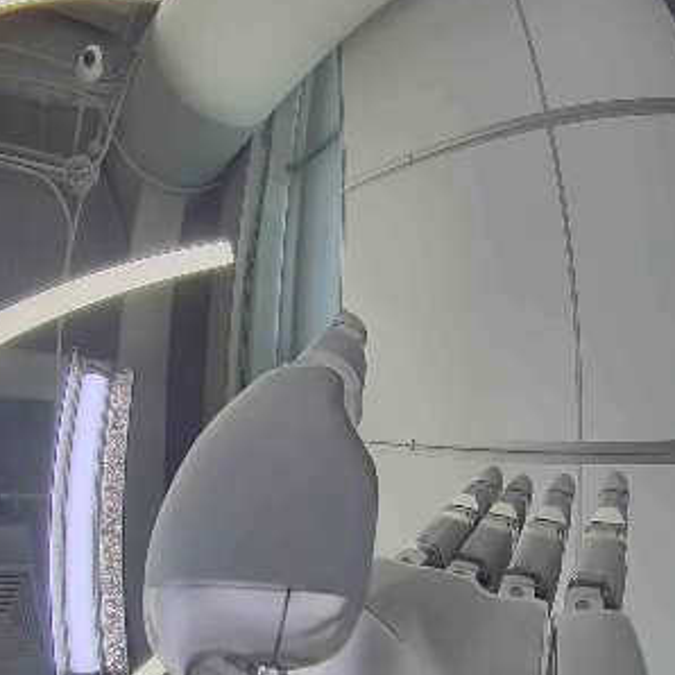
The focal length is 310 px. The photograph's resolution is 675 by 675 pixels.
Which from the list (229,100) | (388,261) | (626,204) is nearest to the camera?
(626,204)

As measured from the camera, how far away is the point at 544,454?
0.743 metres

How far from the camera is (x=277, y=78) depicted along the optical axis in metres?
1.454

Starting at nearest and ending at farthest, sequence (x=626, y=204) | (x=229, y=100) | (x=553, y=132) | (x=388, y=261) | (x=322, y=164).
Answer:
(x=626, y=204)
(x=553, y=132)
(x=388, y=261)
(x=229, y=100)
(x=322, y=164)

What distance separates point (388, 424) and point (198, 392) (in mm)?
1407

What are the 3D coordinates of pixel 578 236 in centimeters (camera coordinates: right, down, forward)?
(71.9, -27.7, 73.8)

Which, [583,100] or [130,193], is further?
[130,193]

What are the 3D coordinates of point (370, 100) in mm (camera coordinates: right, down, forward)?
(125, -895, 1303)

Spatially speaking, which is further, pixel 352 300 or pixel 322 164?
pixel 322 164

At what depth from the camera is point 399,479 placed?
1052 millimetres

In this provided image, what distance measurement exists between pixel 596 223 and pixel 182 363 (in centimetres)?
221.7

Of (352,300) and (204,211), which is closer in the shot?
(352,300)

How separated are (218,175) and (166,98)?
68.6 cm

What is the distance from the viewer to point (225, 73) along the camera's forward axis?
136.8cm

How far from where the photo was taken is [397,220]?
46.13 inches

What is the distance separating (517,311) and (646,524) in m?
0.667

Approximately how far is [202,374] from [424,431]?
1554 mm

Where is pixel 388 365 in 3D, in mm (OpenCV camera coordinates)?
(190, 85, 1138)

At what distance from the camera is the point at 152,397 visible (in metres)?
1.784

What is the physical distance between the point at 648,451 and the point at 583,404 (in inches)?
9.22

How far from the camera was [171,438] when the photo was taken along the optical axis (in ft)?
5.916

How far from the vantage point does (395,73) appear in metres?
1.221

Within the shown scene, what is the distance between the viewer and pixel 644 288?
59.2 centimetres
